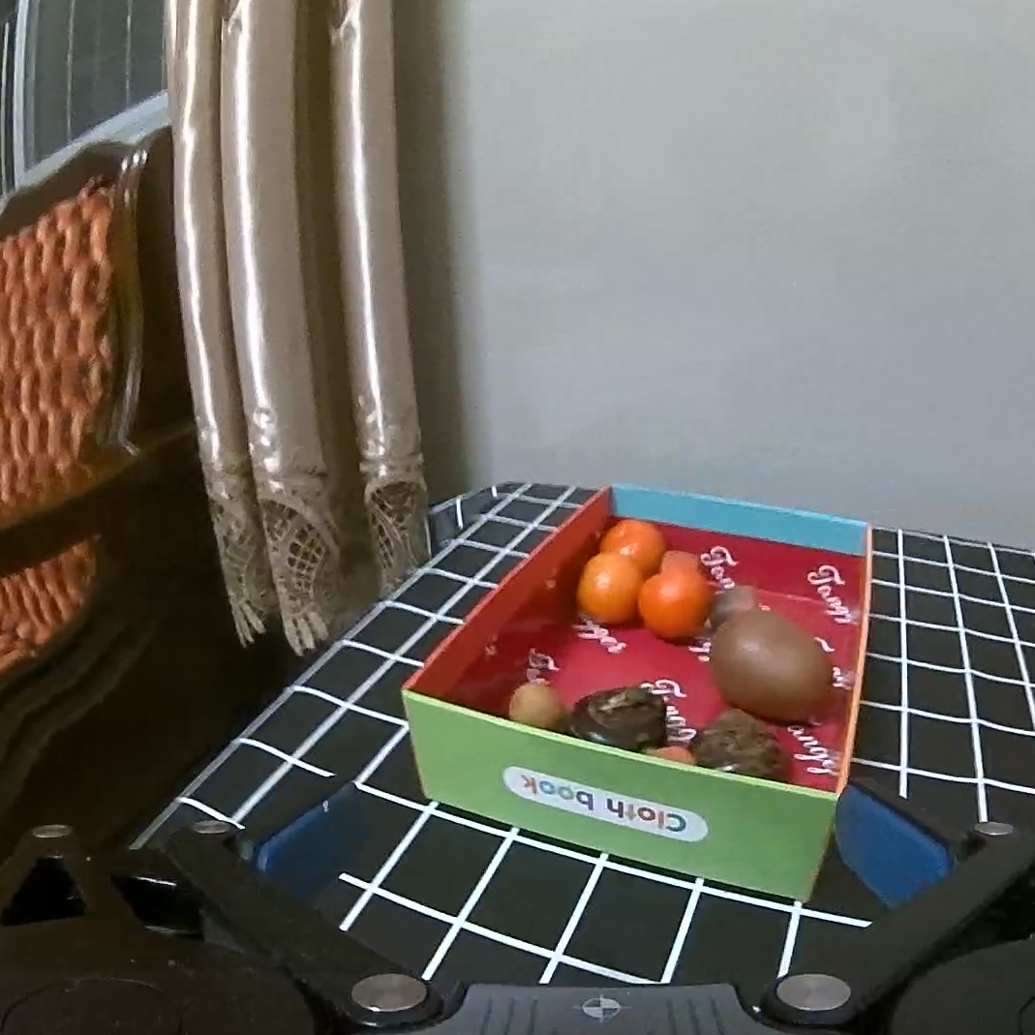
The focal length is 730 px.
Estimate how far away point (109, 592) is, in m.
0.61
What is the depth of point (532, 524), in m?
0.55
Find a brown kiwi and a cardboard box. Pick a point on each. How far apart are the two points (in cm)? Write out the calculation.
Brown kiwi: at (769, 663), depth ≈ 32.2 cm
Cardboard box: at (611, 808), depth ≈ 25.4 cm
Offset in the image plane ≈ 8.6 cm
Depth offset = 32.2 - 25.4 = 6.8 cm
Straight-line distance = sqrt(offset in the image plane^2 + depth offset^2) = sqrt(8.6^2 + 6.8^2) = 11.0 cm
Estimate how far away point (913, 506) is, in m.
0.57
